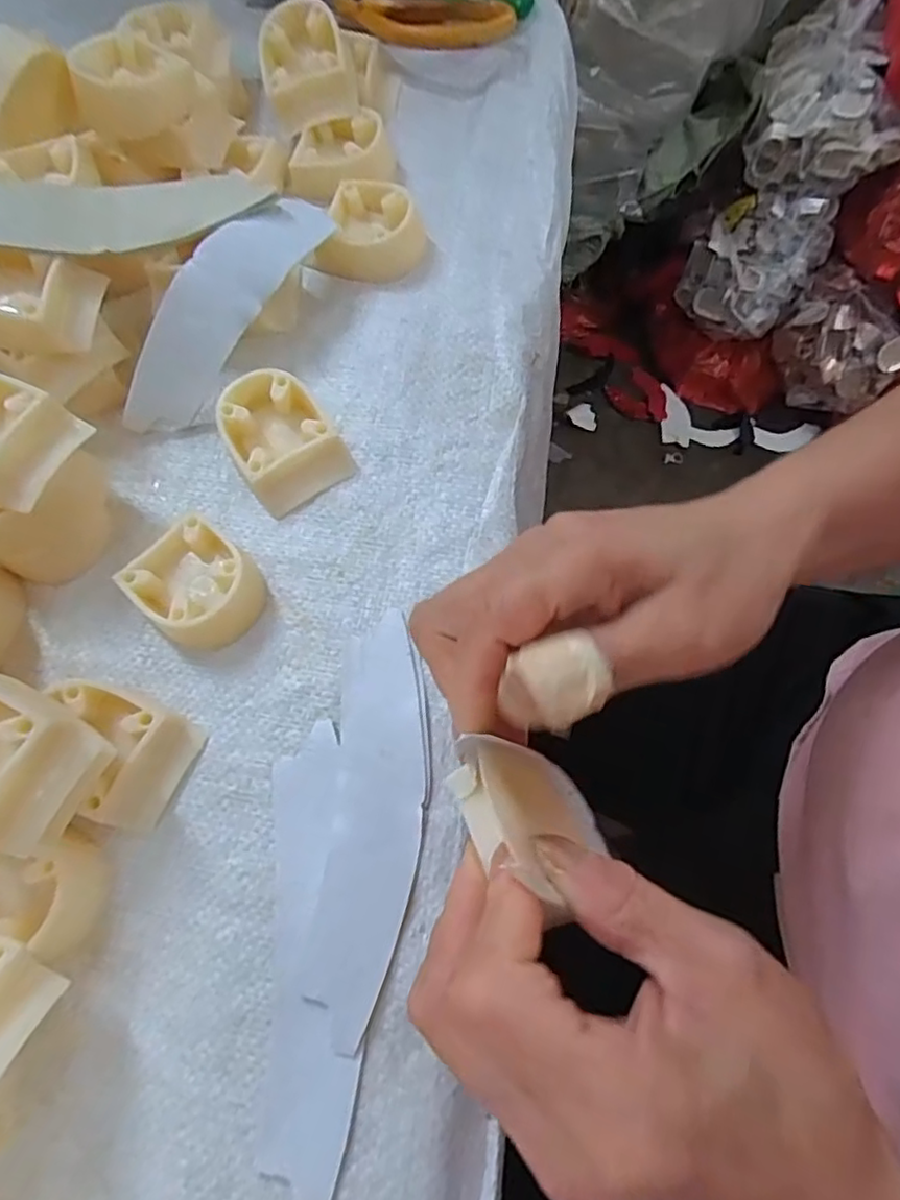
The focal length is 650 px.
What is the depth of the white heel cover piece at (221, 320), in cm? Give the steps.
Opposite edges: (292, 199), (131, 431)
Physical span ≈ 13.2 cm
Span in pixels = √((292 - 131)² + (431 - 199)²) = 282 px
Distance from the camera = focal length · physical span / span in pixels = 650 · 13.2 / 282 = 30.4 cm
